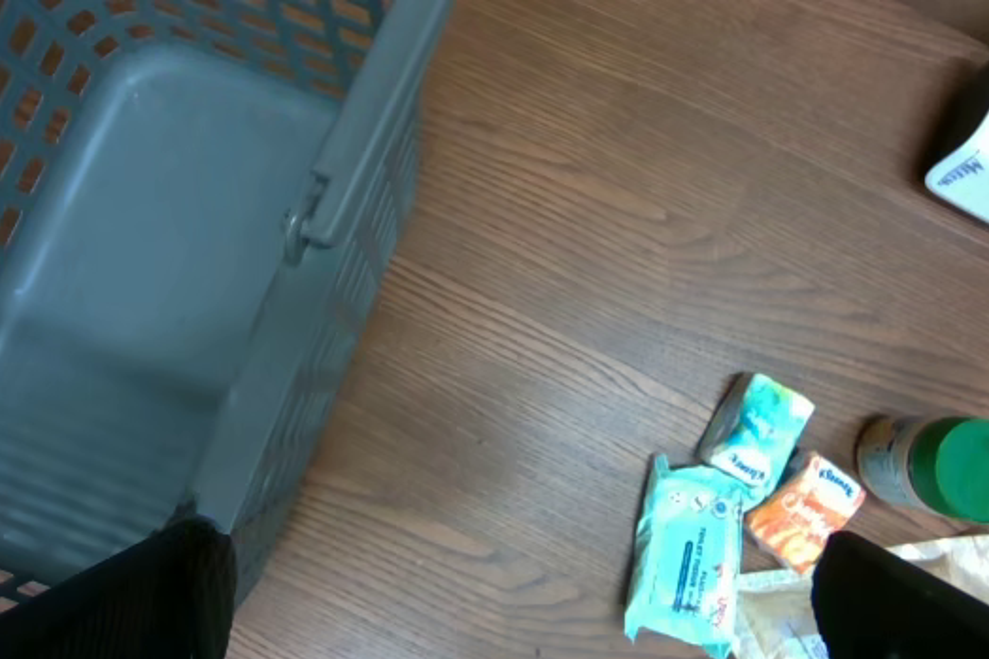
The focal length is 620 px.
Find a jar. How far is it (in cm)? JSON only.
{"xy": [946, 465], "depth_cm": 38.1}
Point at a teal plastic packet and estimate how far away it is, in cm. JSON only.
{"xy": [687, 535], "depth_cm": 42.8}
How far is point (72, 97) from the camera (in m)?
0.400
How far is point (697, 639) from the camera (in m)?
0.418
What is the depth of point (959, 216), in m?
0.490
